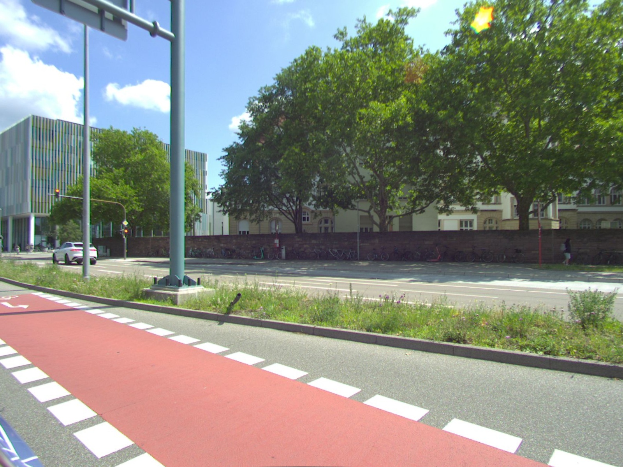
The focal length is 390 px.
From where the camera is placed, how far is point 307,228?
5435cm

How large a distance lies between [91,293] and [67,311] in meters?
1.67

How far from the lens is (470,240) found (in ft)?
89.6

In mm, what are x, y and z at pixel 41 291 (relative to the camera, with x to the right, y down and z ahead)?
(-7898, 1645, 11245)

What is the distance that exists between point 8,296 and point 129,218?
35.5 m

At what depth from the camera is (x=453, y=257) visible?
89.6ft

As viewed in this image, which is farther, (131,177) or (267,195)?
(131,177)

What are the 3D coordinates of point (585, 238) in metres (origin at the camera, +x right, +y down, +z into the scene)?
(17.29, 0.29, 24.80)

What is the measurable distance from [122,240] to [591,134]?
46.8m

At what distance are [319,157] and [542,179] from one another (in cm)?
1285

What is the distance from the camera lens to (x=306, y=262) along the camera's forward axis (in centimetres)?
3147

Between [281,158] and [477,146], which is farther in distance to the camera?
[281,158]

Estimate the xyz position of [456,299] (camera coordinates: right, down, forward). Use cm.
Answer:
(383, 169, 1032)

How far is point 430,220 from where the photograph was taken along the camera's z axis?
39827mm

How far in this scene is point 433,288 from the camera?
46.3ft

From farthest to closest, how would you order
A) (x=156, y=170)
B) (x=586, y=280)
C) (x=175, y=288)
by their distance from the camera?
1. (x=156, y=170)
2. (x=586, y=280)
3. (x=175, y=288)

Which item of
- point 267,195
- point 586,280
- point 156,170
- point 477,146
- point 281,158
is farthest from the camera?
point 156,170

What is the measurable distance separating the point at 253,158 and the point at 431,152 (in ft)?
46.8

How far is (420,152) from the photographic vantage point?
25.4 metres

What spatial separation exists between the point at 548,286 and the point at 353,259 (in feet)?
55.9

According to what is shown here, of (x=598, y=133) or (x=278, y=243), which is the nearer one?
(x=598, y=133)

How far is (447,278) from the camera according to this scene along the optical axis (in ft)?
61.2

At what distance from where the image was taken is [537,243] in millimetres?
25709
